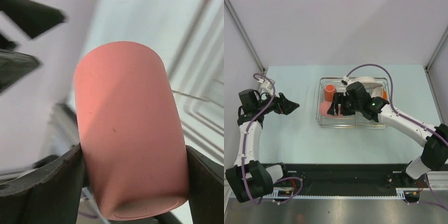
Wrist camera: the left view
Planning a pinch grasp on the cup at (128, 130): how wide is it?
2.5 inches
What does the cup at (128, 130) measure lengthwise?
4.6 inches
